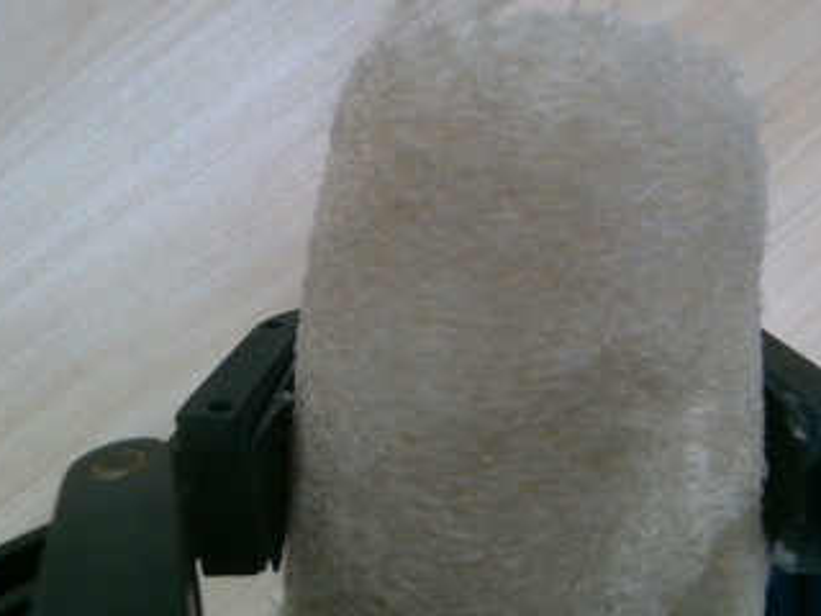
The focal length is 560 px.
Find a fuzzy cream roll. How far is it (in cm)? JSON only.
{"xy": [532, 334], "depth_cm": 6.1}
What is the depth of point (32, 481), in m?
0.165
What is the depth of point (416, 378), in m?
0.063
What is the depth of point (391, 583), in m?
0.064
